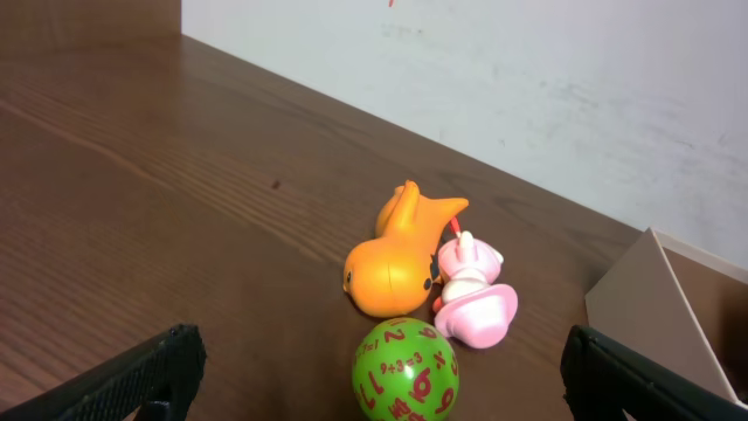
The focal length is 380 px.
The side-to-side move that centers the gripper on the yellow toy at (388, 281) is 8 mm right.
To line the gripper up with the green ball in its own frame, it must move 104 mm down.
Horizontally, the green ball is offset from the gripper to the right.
For the fingertips to be even with the yellow toy, the arm must advance 153 mm.
